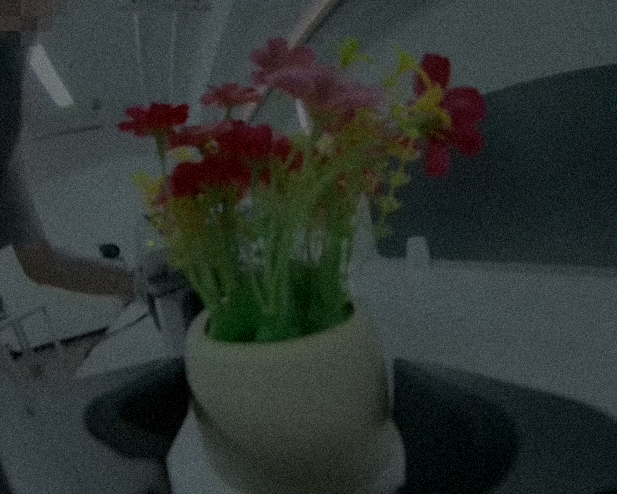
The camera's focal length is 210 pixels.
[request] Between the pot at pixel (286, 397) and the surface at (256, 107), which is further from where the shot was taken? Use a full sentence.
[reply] Looking at the surface at (256, 107) and the pot at pixel (286, 397), the one further back is the surface at (256, 107).
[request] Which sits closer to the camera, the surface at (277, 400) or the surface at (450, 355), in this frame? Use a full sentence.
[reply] For the surface at (277, 400) versus the surface at (450, 355), closer to the camera is the surface at (277, 400).
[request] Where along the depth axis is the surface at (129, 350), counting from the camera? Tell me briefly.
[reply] The surface at (129, 350) appears at a camera distance of 0.283m.
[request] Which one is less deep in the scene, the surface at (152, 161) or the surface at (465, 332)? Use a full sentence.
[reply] Comparing the surface at (152, 161) and the surface at (465, 332), the smaller distance from the camera belongs to the surface at (465, 332).
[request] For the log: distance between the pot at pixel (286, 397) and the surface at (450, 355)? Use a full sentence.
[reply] The distance separating the pot at pixel (286, 397) and the surface at (450, 355) is roughly 0.192m.
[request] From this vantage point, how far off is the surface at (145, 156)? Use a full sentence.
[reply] In camera coordinates, the surface at (145, 156) has a depth of 2.649m.
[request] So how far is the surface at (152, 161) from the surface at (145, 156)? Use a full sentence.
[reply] Measured in 3D, the distance from the surface at (152, 161) to the surface at (145, 156) is 0.149m.
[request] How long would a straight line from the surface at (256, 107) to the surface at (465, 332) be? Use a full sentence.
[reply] The distance of the surface at (256, 107) from the surface at (465, 332) is about 1.552m.
